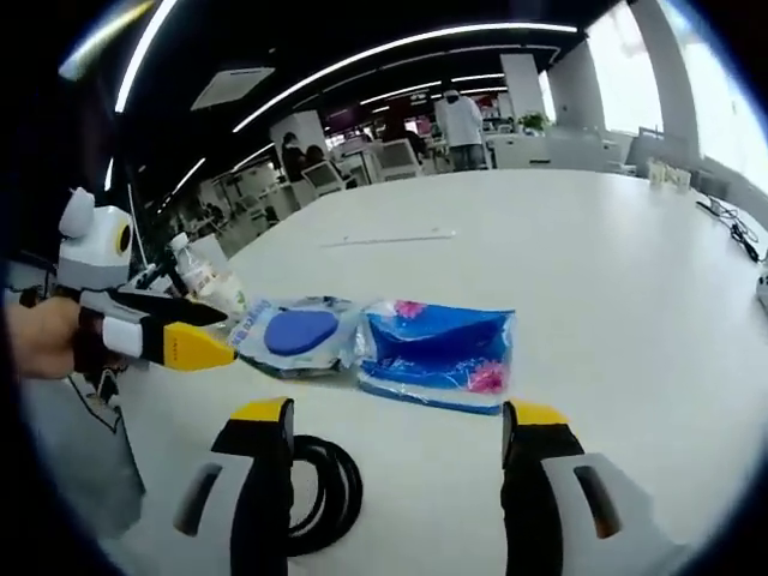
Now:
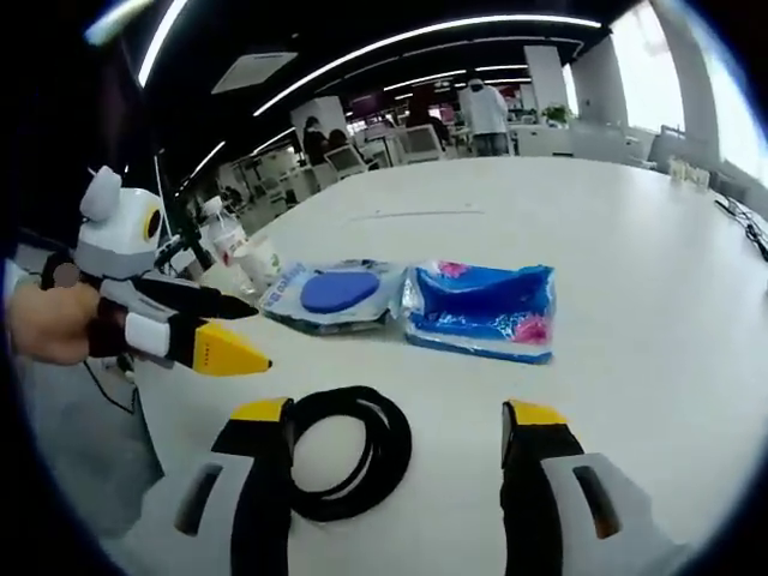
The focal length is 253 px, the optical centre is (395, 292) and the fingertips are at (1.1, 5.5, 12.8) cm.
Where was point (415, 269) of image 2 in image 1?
[367, 315]
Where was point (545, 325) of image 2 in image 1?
[501, 373]
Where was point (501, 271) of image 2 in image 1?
[461, 311]
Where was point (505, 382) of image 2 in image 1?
[457, 434]
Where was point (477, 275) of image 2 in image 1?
[434, 316]
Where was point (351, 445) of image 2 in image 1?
[308, 487]
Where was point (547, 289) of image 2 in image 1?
[504, 337]
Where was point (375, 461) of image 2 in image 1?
[328, 505]
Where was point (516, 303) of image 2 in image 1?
[473, 348]
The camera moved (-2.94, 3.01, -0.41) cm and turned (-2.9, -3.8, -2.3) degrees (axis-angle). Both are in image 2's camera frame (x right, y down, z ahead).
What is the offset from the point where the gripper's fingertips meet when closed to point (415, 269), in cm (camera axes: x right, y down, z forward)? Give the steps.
In image 1: (367, 315)
Lens distortion: small
Without the rotation = (367, 315) rotated by (2.9, 3.8, 2.3) degrees = (383, 301)
Parallax in x = 383 - 415 = -32 px
Pixels from centre = 383 - 395 = -12 px
Depth = (focal length × move right - pixels from centre × move ahead) / parallax = (253 × (-2.94) - (-12) × (-0.41)) / (-32) = (-743.82 - 4.92) / (-32) = -748.74 / (-32) = 23.4 cm
Right of the camera = (x - centre x) × depth / focal length = (415 - 395) × 23.4 / 253 = 1.8 cm
Down from the camera = (y - centre y) × depth / focal length = (269 - 292) × 23.4 / 253 = -2.1 cm
From the fingertips = (right, down, depth) - fingertips = (1.8, -2.1, 23.4) - (1.1, 5.5, 12.8) = (0.7, -7.6, 10.6) cm
Between the fingers? no
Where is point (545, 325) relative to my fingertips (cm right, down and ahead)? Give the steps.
In image 1: (501, 373)
Lens distortion: too large to triangulate
Estimated depth ≈ 18.0 cm
Right of the camera ≈ 12.3 cm
Down from the camera ≈ 2.8 cm
From the fingertips = (right, down, depth) - fingertips = (12.3, 2.8, 18.0) - (1.1, 5.5, 12.8) = (11.2, -2.7, 5.2) cm
Between the fingers? no
